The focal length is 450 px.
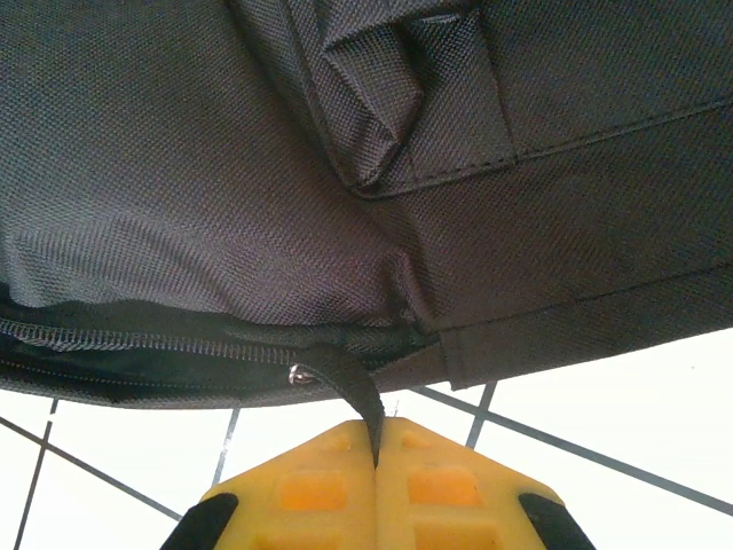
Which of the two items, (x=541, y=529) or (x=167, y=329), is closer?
(x=541, y=529)

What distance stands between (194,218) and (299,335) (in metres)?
0.038

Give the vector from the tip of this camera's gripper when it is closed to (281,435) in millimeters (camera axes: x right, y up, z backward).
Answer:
(-39, -34, -104)

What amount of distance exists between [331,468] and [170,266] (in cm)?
6.5

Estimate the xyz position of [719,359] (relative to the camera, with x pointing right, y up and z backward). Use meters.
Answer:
(0.121, -0.027, -0.154)

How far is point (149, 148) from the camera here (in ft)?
0.331

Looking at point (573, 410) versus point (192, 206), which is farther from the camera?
point (573, 410)

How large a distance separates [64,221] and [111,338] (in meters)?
0.031

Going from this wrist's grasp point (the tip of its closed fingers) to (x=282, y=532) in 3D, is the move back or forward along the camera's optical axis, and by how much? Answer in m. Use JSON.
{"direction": "back", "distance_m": 0.036}

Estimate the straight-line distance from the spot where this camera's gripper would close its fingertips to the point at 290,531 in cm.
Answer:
3.8

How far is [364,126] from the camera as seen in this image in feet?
0.358

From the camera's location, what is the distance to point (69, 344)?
0.114 meters

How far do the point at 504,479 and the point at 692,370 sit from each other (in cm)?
13.0

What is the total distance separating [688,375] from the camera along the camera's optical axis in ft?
0.512

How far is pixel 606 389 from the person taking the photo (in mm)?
163

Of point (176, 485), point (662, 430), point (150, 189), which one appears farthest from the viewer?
point (176, 485)

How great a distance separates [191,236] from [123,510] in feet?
0.611

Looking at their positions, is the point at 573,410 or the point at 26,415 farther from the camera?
the point at 26,415

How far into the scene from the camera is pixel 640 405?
6.30 inches

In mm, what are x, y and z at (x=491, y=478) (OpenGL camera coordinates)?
(19, -29, -66)

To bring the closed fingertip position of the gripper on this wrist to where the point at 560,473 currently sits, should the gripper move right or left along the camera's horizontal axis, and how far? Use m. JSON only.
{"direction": "right", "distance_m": 0.070}

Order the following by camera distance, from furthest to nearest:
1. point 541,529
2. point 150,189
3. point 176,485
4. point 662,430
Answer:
1. point 176,485
2. point 662,430
3. point 150,189
4. point 541,529

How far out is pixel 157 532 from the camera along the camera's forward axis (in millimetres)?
215

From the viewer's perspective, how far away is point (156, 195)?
10.2 centimetres

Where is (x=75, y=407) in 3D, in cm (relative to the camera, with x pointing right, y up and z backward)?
(-14.8, -6.5, -22.8)

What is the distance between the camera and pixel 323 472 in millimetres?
70

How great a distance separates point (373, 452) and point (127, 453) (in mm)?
194
